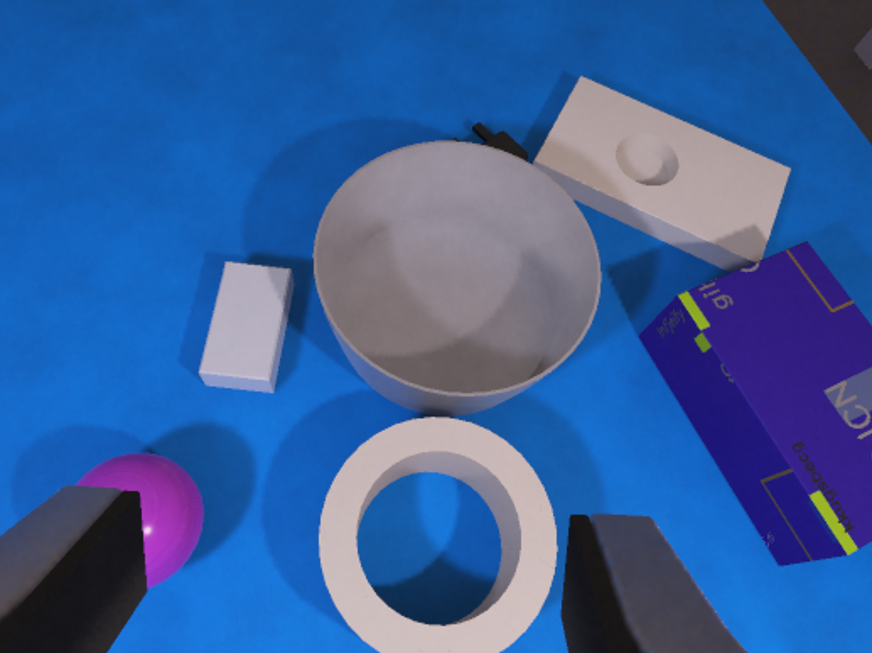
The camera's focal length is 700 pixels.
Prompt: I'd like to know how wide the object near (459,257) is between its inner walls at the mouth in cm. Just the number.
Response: 14.6

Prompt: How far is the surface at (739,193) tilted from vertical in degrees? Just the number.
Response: 90

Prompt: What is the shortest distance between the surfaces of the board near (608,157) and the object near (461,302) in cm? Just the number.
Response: 4.8

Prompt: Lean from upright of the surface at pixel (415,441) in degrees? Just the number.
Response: 90

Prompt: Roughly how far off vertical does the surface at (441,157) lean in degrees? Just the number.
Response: 6

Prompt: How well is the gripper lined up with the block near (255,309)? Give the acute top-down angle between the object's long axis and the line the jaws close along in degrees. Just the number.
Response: 88

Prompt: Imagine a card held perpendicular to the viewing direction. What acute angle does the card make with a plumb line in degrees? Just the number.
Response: 66

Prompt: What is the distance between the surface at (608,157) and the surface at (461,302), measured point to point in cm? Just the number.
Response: 14.4

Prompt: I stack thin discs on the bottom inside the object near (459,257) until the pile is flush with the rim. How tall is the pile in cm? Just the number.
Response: 6.2

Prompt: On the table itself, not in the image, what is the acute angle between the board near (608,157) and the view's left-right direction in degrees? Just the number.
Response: 27

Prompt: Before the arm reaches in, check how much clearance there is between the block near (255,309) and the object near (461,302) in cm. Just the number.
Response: 2.2

